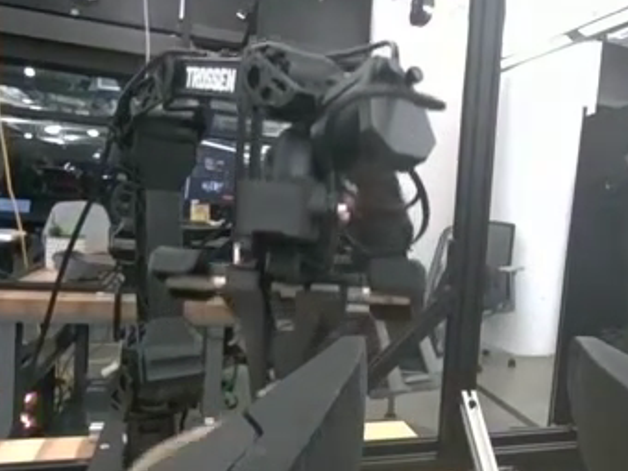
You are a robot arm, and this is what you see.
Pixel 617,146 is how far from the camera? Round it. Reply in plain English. Roughly 9 ft.
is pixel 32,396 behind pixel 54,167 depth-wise No
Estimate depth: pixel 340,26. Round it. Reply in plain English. Approximately 16 ft.
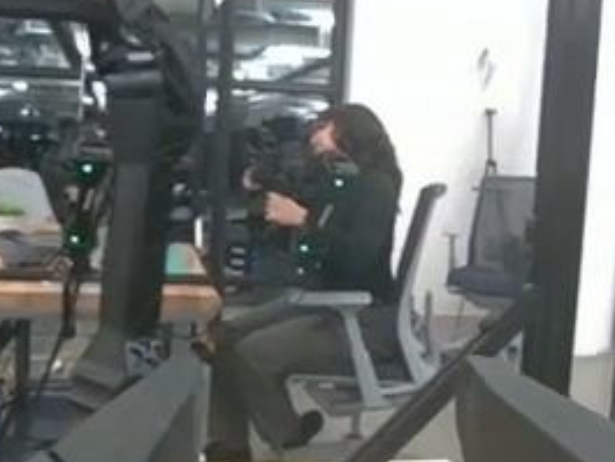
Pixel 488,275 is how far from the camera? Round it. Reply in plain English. Roughly 14 ft.
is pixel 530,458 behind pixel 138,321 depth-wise No
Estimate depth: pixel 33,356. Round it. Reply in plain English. Approximately 11 ft.
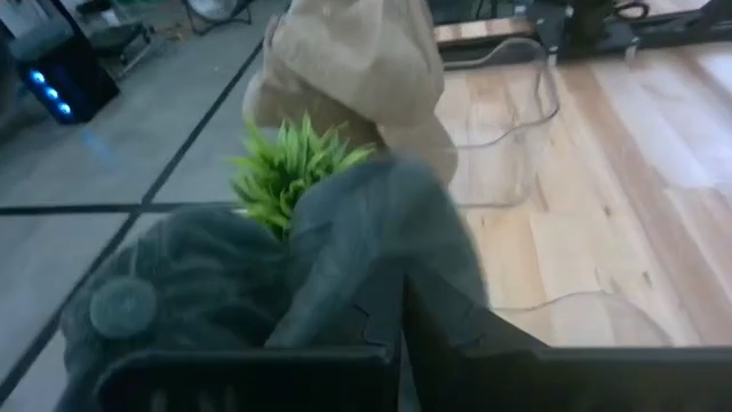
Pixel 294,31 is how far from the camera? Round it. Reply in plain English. Roughly 1 ft.
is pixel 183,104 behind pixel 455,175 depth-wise Yes
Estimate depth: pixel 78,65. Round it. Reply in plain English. Approximately 9 ft.
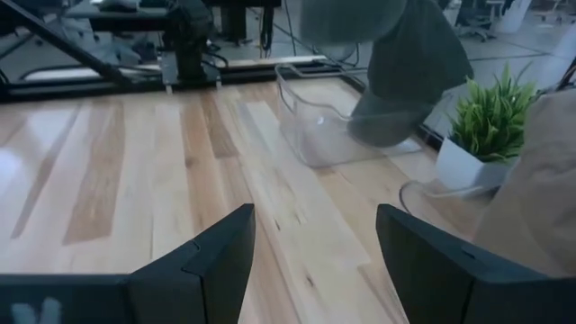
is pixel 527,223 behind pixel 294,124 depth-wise No
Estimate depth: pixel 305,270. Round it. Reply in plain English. Approximately 1 ft.
